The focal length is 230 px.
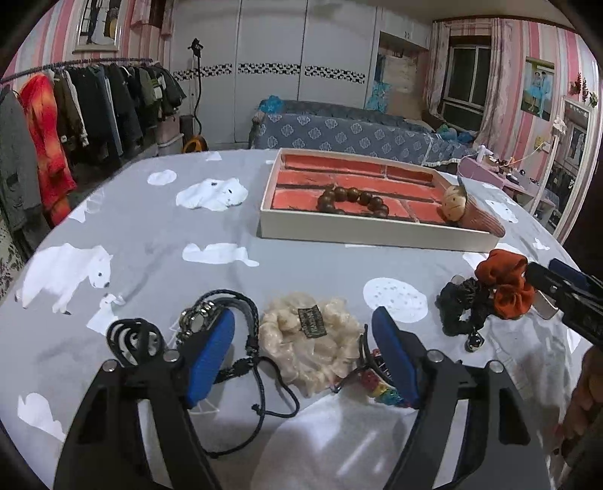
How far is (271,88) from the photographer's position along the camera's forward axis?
2.744 m

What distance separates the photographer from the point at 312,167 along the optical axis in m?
0.426

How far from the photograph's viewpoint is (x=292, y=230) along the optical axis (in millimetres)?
242

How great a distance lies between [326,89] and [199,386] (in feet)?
12.013

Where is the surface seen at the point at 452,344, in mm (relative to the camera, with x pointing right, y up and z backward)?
(127, -82, -153)

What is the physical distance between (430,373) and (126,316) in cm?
21.1

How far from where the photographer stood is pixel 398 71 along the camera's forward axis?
2.681 metres

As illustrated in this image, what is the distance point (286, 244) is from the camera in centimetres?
24.2

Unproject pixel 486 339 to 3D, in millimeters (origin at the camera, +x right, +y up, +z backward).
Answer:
(172, -85, -152)

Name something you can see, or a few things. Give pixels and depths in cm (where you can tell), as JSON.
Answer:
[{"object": "brown bead bracelet", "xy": [352, 199]}, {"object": "black scrunchie", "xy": [463, 305], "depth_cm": 16.7}, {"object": "doll-faced hair clip", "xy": [467, 210], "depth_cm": 28.0}, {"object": "shallow white tray", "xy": [361, 235], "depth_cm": 24.4}, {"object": "watch", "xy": [196, 316], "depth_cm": 15.2}, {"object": "cream frilly scrunchie", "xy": [309, 335], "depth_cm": 14.6}]

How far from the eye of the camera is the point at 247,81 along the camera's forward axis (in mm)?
2625

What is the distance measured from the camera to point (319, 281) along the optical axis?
0.671ft

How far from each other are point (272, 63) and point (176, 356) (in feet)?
11.798

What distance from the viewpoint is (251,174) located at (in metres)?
0.376

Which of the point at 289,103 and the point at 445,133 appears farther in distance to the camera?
the point at 289,103

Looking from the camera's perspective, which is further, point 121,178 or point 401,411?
point 121,178

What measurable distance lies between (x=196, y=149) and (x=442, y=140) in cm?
281.1

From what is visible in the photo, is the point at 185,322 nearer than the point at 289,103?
Yes
